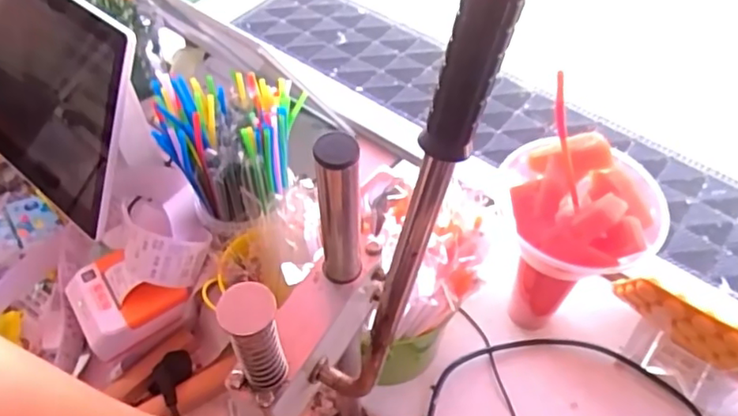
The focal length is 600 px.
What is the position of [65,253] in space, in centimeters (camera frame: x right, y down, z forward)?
(-38.1, 5.7, 76.0)

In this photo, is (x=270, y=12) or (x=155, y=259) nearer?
(x=155, y=259)

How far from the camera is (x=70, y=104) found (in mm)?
674

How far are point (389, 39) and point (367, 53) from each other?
0.108 metres

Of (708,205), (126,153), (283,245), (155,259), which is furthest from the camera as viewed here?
(708,205)

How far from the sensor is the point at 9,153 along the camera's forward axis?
76.2 cm

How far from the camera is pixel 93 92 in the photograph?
646 millimetres

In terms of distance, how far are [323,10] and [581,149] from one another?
7.261 ft

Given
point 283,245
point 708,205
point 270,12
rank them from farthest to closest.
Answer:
point 270,12 → point 708,205 → point 283,245

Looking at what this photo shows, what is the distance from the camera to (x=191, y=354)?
709 millimetres

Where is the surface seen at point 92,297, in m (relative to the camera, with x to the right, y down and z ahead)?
(-0.314, 0.102, 0.686)

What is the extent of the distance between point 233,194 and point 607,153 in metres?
0.385

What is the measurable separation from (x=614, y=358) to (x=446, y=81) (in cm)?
58.5

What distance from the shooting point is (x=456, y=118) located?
0.261m

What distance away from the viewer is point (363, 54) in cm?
249.6

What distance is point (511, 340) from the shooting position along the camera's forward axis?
0.736 m

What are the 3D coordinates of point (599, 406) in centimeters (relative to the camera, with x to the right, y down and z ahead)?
(26.2, 22.6, 68.8)

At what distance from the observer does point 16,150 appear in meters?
0.758

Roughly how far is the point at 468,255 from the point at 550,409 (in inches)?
10.97

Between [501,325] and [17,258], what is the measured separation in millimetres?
620

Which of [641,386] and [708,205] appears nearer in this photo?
[641,386]

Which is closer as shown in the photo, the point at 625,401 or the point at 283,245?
the point at 283,245

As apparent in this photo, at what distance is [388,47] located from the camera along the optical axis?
248.9cm
